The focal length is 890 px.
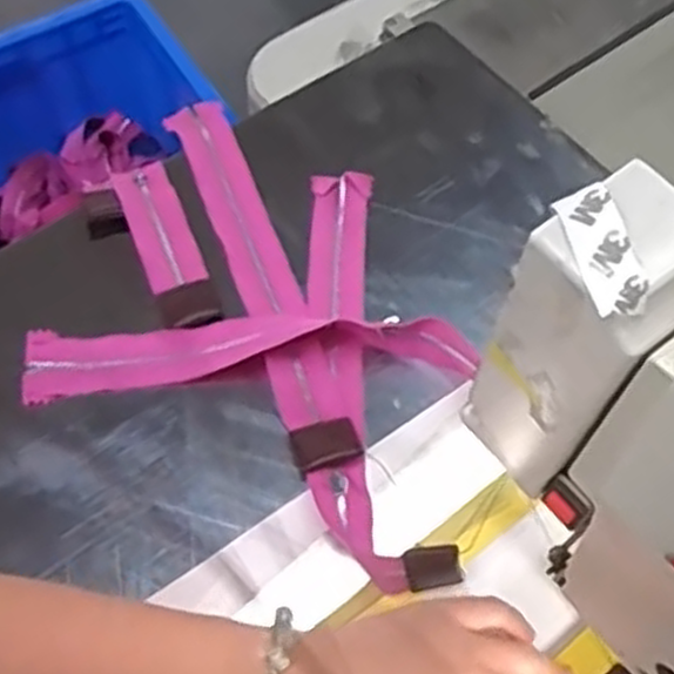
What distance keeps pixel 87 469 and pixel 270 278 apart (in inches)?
5.77

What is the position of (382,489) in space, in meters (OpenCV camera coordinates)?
(0.023, 0.079, 0.465)

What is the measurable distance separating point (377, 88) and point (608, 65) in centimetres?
17.3

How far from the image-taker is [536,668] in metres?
0.384

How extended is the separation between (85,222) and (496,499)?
0.292m

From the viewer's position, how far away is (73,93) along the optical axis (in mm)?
968

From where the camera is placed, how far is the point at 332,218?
0.546m

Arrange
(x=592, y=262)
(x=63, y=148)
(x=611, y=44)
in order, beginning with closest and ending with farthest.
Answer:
(x=592, y=262)
(x=611, y=44)
(x=63, y=148)

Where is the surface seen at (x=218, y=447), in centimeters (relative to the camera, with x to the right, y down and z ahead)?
(-6.3, 5.9, 47.9)

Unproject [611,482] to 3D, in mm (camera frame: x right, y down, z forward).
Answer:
(83, 44, 272)

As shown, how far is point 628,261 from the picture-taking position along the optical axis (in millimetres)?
237

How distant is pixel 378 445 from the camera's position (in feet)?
1.573

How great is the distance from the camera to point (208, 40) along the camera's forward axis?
74.24 inches

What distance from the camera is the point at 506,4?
0.674m

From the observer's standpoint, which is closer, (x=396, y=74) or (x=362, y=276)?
(x=362, y=276)

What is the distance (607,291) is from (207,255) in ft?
1.085

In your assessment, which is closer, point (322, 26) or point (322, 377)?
point (322, 377)

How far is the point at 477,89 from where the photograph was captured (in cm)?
60.6

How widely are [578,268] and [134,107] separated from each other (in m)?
0.866

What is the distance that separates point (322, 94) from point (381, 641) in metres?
0.372

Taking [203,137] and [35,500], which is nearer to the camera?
[35,500]

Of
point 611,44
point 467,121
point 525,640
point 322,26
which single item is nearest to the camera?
point 525,640

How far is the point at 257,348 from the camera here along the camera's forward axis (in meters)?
0.494
